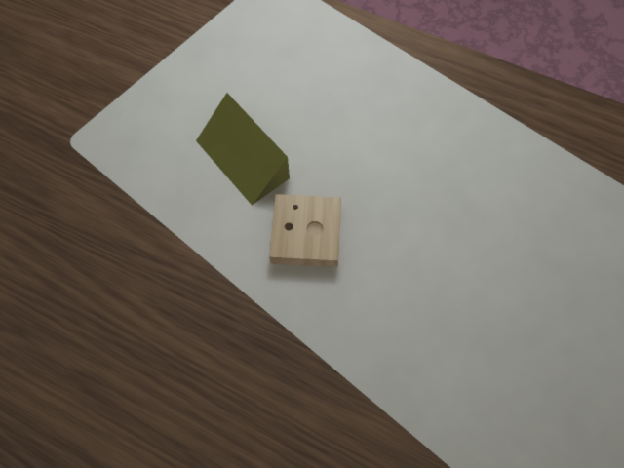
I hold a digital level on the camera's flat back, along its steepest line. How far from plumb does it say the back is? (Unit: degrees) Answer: 66°
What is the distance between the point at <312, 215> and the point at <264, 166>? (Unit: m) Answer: 0.07 meters
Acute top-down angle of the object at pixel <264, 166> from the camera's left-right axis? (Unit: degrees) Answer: 51°
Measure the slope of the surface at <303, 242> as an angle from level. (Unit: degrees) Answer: 0°
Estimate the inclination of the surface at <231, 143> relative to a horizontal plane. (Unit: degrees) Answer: 41°
